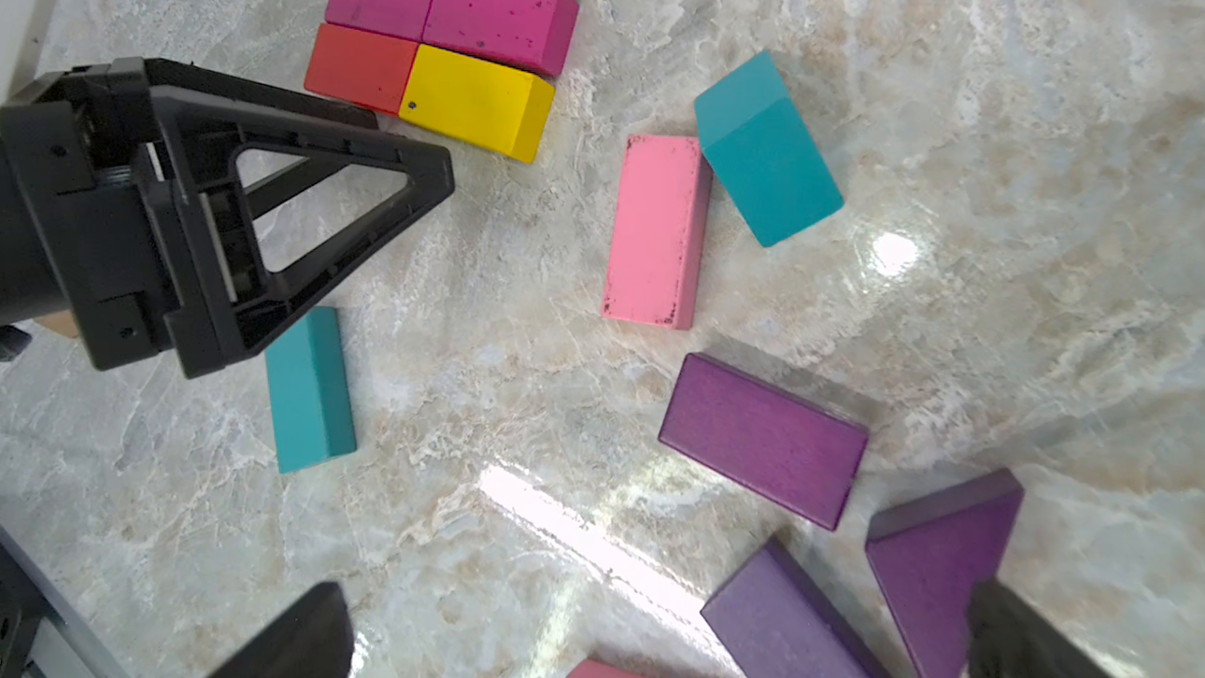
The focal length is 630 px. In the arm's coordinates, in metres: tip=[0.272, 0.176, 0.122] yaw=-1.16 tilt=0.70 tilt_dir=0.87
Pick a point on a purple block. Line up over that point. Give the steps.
Purple block: at (747, 430)
Where the gripper would land: (789, 493)
Gap right in the picture ≈ -0.013 m
Gap up in the picture ≈ 0.016 m
Picture right, in the arm's axes = (cos(yaw), sin(yaw)) = (cos(-1.16), sin(-1.16)) = (0.399, -0.917)
Picture up, in the arm's axes = (-sin(yaw), cos(yaw)) = (0.917, 0.399)
Move = gap right · picture right + gap up · picture up = -0.013 · (0.399, -0.917) + 0.016 · (0.917, 0.399) = (0.009, 0.018) m
Target = tip + move = (0.272, 0.176) + (0.009, 0.018) = (0.281, 0.194) m
Length of the move = √(0.009² + 0.018²) = 0.02012 m
Lined up already (within 0.02 m)? 0.02012 ≥ 0.02, so no
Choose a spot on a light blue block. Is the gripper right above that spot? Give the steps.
Light blue block: at (759, 149)
Where the gripper would land: (789, 493)
Gap right in the picture ≈ -0.005 m
Gap up in the picture ≈ 0.095 m
Picture right, in the arm's axes = (cos(yaw), sin(yaw)) = (cos(-1.16), sin(-1.16)) = (0.399, -0.917)
Picture up, in the arm's axes = (-sin(yaw), cos(yaw)) = (0.917, 0.399)
Move = gap right · picture right + gap up · picture up = -0.005 · (0.399, -0.917) + 0.095 · (0.917, 0.399) = (0.085, 0.042) m
Target = tip + move = (0.272, 0.176) + (0.085, 0.042) = (0.357, 0.218) m
Length of the move = √(0.085² + 0.042²) = 0.095 m
Lined up (within 0.02 m)? 0.095 ≥ 0.02, so no
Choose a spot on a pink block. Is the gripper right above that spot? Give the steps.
Pink block: at (666, 176)
Where the gripper would land: (789, 493)
Gap right in the picture ≈ -0.039 m
Gap up in the picture ≈ 0.092 m
Picture right, in the arm's axes = (cos(yaw), sin(yaw)) = (cos(-1.16), sin(-1.16)) = (0.399, -0.917)
Picture up, in the arm's axes = (-sin(yaw), cos(yaw)) = (0.917, 0.399)
Move = gap right · picture right + gap up · picture up = -0.039 · (0.399, -0.917) + 0.092 · (0.917, 0.399) = (0.069, 0.072) m
Target = tip + move = (0.272, 0.176) + (0.069, 0.072) = (0.341, 0.248) m
Length of the move = √(0.069² + 0.072²) = 0.100 m
Lined up (within 0.02 m)? 0.100 ≥ 0.02, so no
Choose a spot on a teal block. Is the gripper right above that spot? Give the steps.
Teal block: at (305, 363)
Where the gripper would land: (789, 493)
Gap right in the picture ≈ -0.200 m
Gap up in the picture ≈ 0.034 m
Picture right, in the arm's axes = (cos(yaw), sin(yaw)) = (cos(-1.16), sin(-1.16)) = (0.399, -0.917)
Picture up, in the arm's axes = (-sin(yaw), cos(yaw)) = (0.917, 0.399)
Move = gap right · picture right + gap up · picture up = -0.200 · (0.399, -0.917) + 0.034 · (0.917, 0.399) = (-0.049, 0.197) m
Target = tip + move = (0.272, 0.176) + (-0.049, 0.197) = (0.223, 0.373) m
Length of the move = √((-0.049)² + 0.197²) = 0.203 m
Lined up (within 0.02 m)? 0.203 ≥ 0.02, so no
